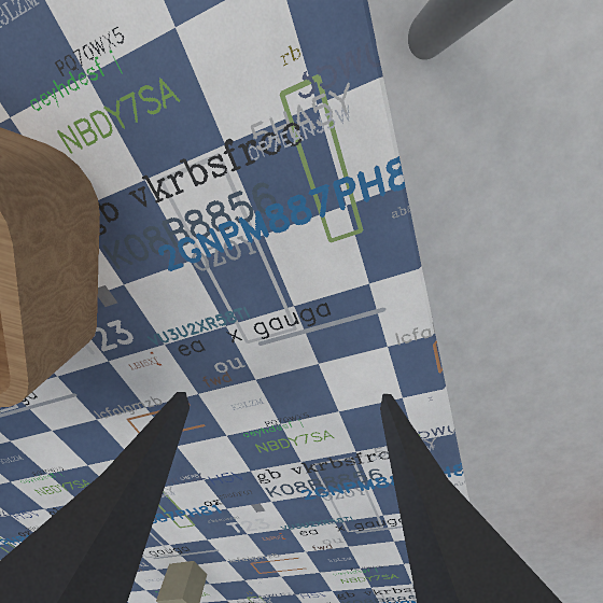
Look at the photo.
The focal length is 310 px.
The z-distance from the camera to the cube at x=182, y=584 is 28.5 cm.
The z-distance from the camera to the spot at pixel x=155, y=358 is 18.3 cm.
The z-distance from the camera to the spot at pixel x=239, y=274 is 15.5 cm.
